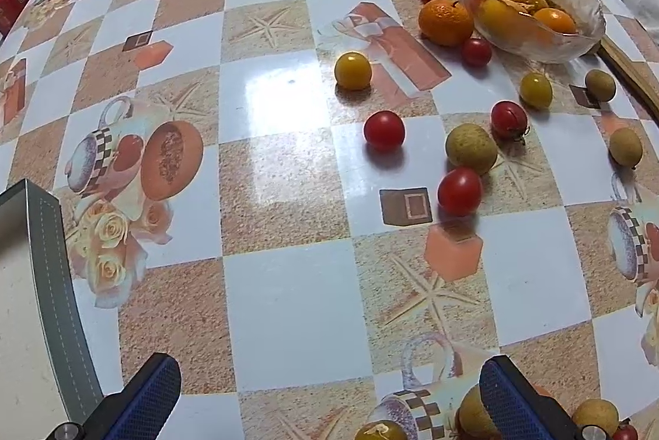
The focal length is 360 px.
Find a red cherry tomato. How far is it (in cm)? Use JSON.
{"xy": [384, 128], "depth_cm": 17.3}
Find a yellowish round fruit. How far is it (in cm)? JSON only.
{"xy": [352, 68], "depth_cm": 18.5}
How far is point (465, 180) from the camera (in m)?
0.160
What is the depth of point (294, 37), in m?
0.214
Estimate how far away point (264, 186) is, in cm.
18.4
